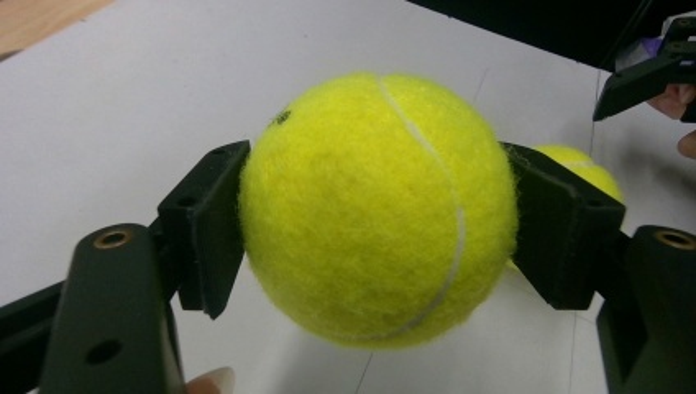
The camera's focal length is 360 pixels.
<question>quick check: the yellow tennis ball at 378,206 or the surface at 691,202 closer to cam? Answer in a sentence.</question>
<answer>The yellow tennis ball at 378,206 is in front.</answer>
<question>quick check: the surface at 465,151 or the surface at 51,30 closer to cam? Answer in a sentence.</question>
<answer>The surface at 465,151 is in front.</answer>
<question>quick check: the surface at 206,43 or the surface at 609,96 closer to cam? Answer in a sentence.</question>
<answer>The surface at 609,96 is in front.</answer>
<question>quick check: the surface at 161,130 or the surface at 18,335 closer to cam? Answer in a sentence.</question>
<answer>The surface at 18,335 is in front.</answer>
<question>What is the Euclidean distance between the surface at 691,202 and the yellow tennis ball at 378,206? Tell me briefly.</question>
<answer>Close to 11.7 in.</answer>
